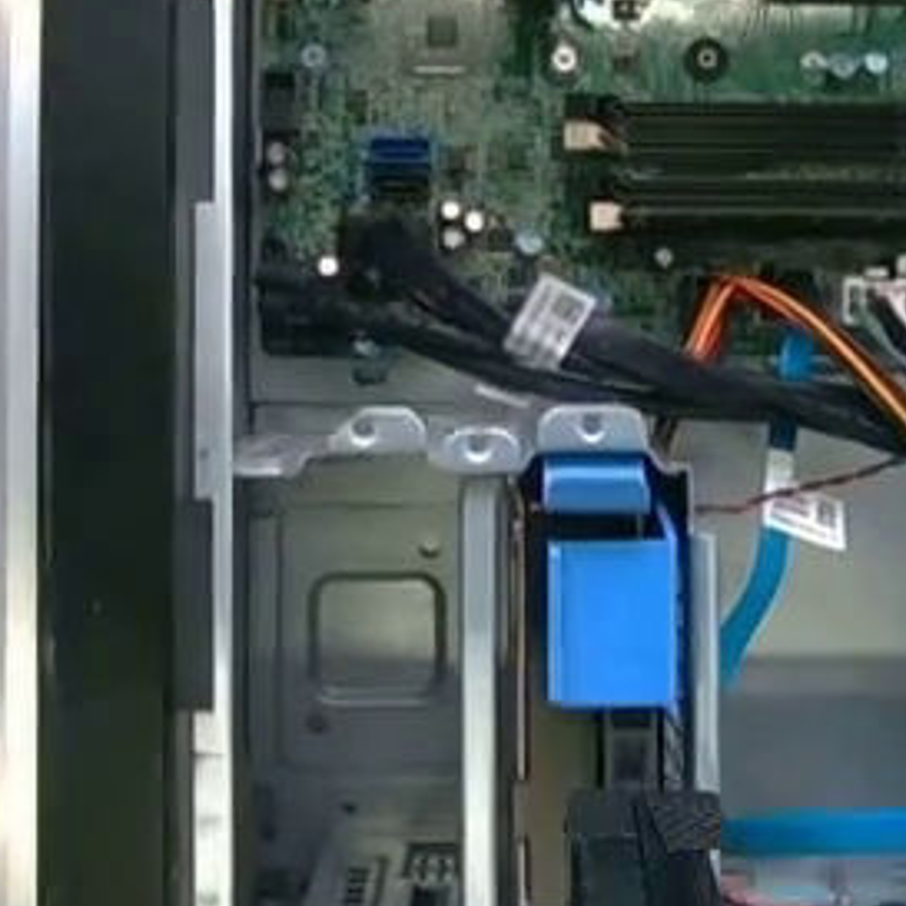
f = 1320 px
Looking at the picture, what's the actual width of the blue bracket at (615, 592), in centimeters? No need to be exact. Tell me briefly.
A grasp on the blue bracket at (615, 592) requires a jaw opening of about 2 cm.

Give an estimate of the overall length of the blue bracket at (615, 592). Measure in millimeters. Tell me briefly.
Measured end to end, the blue bracket at (615, 592) is approximately 40 mm.

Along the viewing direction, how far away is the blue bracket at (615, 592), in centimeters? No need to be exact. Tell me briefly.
Looking through the camera, the blue bracket at (615, 592) is about 21 cm away.

